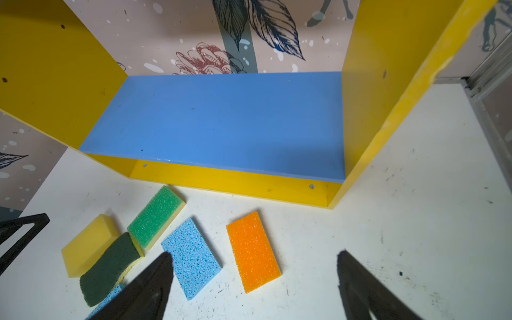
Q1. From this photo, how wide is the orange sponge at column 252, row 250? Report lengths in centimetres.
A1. 7.0 centimetres.

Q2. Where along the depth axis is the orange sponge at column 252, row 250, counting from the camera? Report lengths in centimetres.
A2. 33.5 centimetres.

